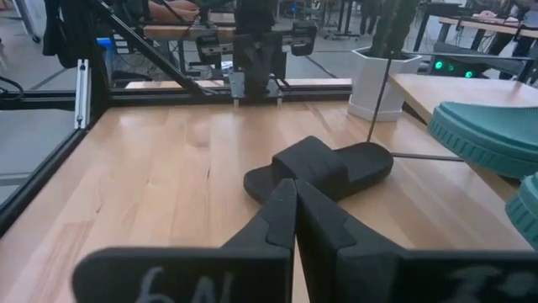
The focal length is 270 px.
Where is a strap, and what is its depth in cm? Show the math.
Pixel: (308, 162)
Opposite edges: (275, 154), (347, 174)
Span in the image = √((347 - 275)² + (174 - 154)²) = 75 px
Real span ≈ 10.2 cm
Distance = focal length · real span / span in the image = 270 · 10.2 / 75 = 36.7 cm
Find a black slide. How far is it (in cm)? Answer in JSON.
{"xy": [342, 171], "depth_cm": 36.5}
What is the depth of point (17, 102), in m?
0.61
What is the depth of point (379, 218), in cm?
36.0
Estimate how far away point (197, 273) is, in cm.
3.4
